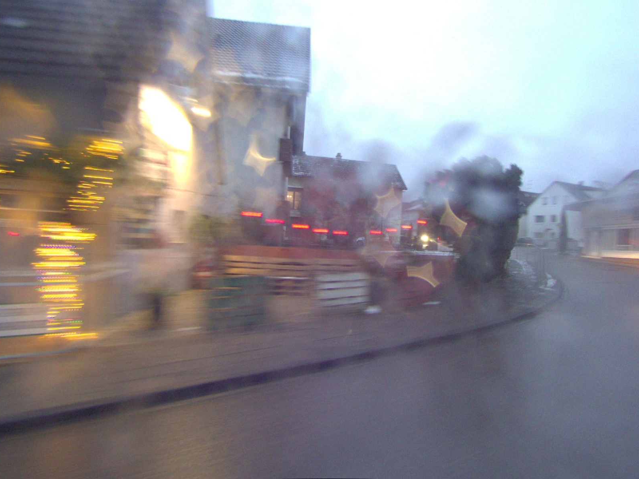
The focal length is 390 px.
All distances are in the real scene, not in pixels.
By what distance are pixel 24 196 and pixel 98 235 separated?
133 centimetres

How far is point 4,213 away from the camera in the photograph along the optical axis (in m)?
6.54

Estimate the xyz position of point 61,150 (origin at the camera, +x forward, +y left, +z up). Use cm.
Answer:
(534, 342, 114)

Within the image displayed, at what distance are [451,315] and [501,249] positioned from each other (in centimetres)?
494

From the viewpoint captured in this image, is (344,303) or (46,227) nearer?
(46,227)

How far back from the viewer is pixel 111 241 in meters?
6.33

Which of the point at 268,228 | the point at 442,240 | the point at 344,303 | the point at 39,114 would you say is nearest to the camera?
the point at 39,114

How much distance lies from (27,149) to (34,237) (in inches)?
69.3

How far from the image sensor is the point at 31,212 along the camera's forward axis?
6.43 m

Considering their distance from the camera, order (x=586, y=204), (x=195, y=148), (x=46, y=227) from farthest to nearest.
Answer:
(x=586, y=204) → (x=195, y=148) → (x=46, y=227)

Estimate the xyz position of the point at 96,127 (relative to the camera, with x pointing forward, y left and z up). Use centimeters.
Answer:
(582, 324, 157)

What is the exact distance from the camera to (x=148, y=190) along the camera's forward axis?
5.87m

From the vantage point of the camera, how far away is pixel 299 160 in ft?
136

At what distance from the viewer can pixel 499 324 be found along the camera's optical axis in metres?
7.63

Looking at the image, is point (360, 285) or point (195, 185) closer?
point (360, 285)

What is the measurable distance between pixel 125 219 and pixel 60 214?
116 centimetres

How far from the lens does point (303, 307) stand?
26.9 feet

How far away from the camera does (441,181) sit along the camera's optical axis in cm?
1139

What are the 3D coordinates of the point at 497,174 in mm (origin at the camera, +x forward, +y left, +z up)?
(11300, -5173, 1815)

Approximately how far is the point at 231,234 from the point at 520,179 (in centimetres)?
815

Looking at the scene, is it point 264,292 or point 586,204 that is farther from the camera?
point 586,204

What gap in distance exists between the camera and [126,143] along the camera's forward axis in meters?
6.37

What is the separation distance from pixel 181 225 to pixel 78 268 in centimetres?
439
